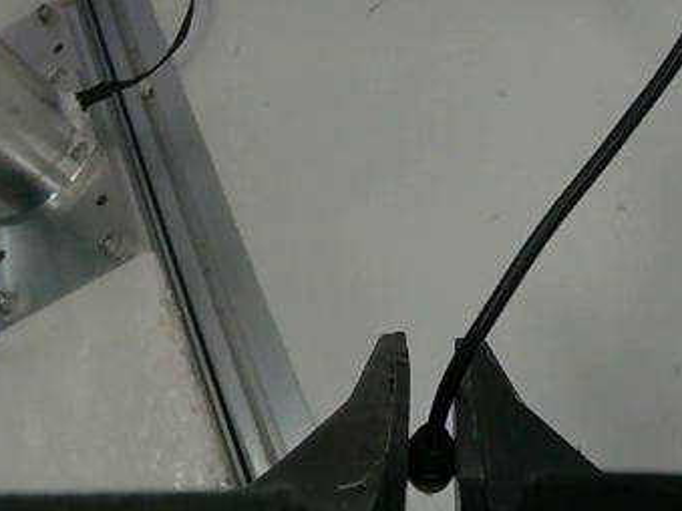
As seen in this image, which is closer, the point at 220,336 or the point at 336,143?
the point at 220,336

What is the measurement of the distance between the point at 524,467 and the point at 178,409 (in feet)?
0.97

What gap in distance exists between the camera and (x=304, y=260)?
377 millimetres

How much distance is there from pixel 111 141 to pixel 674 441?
31.2 centimetres

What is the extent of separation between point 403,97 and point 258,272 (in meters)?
0.11

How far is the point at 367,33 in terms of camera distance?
42.2 centimetres

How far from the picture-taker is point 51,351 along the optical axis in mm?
397

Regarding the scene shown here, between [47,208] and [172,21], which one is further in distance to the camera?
[172,21]

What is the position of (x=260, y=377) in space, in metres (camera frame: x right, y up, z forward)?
(-0.035, -0.054, 0.360)

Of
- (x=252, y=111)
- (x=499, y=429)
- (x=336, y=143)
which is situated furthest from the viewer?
(x=252, y=111)

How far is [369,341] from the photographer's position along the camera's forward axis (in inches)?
13.75

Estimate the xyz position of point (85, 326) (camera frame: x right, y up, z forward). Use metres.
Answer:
(-0.120, -0.034, 0.396)

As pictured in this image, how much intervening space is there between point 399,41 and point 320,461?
35.1 cm

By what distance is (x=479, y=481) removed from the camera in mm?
81

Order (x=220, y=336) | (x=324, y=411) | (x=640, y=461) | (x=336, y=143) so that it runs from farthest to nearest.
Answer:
(x=336, y=143), (x=220, y=336), (x=324, y=411), (x=640, y=461)

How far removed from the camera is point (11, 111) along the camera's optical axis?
15.61 inches

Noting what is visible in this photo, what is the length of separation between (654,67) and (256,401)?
238mm

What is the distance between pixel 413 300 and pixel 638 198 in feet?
0.36

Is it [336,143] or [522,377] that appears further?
[336,143]

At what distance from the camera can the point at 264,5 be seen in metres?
0.46

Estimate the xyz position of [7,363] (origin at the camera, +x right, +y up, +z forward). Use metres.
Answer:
(-0.159, -0.051, 0.403)

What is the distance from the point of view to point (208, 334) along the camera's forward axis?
14.82 inches

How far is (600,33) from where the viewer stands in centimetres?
37.3
